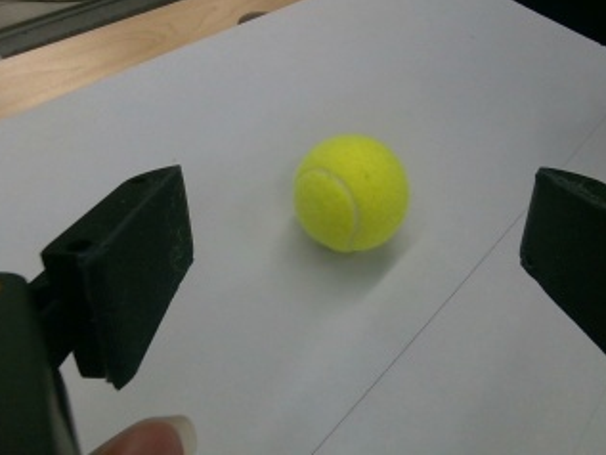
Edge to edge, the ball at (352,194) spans 6.1 cm.
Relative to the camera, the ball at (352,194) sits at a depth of 21.0 cm.
